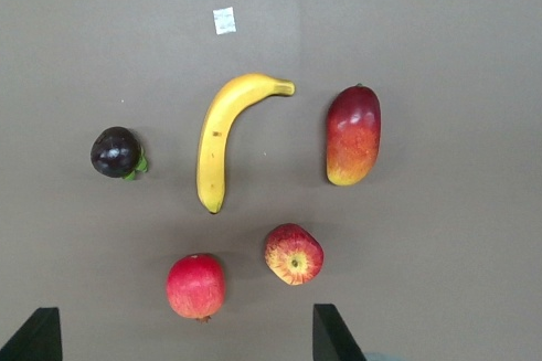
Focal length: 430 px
the banana near (248, 88) gripper-relative location (metres; count right and up and forward as positive):
+0.048, +0.109, +0.354
lateral correction for the red apple near (293, 251):
right
tool tip to the red apple near (293, 251) along axis (metres):
0.342
